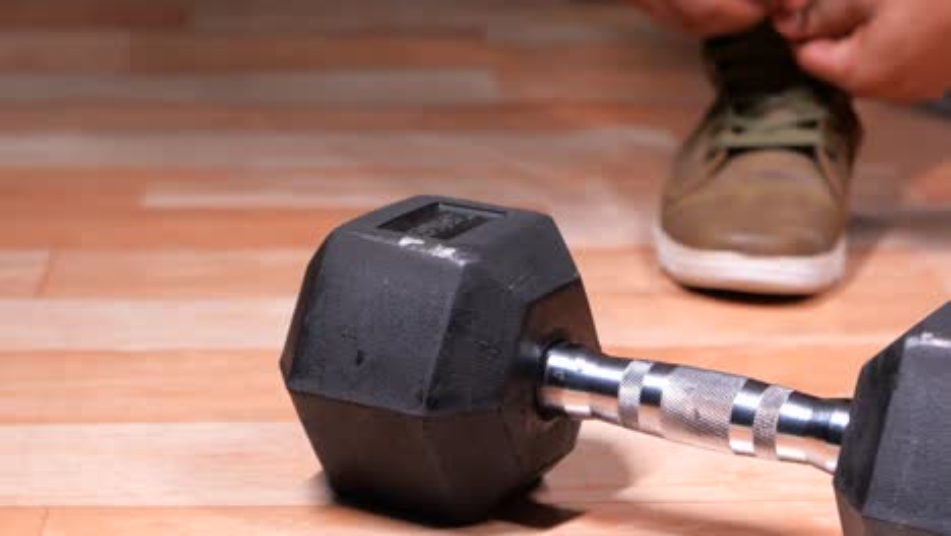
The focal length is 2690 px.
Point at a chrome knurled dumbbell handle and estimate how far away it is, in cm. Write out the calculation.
Location: (693, 407)
Endpoints: (543, 378), (840, 435)
Size in pixels = sqrt((840 - 543)^2 + (435 - 378)^2) = 302 px
Real size ≈ 12.5 cm
Depth = focal length * real size / size in pixels = 2690 * 12.5 / 302 = 111.3 cm
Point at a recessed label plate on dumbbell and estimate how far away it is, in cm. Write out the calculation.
Location: (439, 220)
Endpoints: (381, 226), (502, 214)
Size in pixels = sqrt((502 - 381)^2 + (226 - 214)^2) = 122 px
Real size ≈ 5.4 cm
Depth = focal length * real size / size in pixels = 2690 * 5.4 / 122 = 119.1 cm
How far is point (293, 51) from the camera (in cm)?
197.3
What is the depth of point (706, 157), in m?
1.518
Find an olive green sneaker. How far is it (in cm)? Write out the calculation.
Location: (761, 177)
Endpoints: (742, 291), (781, 39)
Size in pixels = sqrt((781 - 742)^2 + (291 - 39)^2) = 255 px
Real size ≈ 14.0 cm
Depth = focal length * real size / size in pixels = 2690 * 14.0 / 255 = 147.7 cm
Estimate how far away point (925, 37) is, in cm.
145.2
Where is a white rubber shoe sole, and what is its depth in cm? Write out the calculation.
Location: (750, 269)
Endpoints: (659, 260), (842, 275)
Size in pixels = sqrt((842 - 659)^2 + (275 - 260)^2) = 184 px
Real size ≈ 9.8 cm
Depth = focal length * real size / size in pixels = 2690 * 9.8 / 184 = 143.3 cm
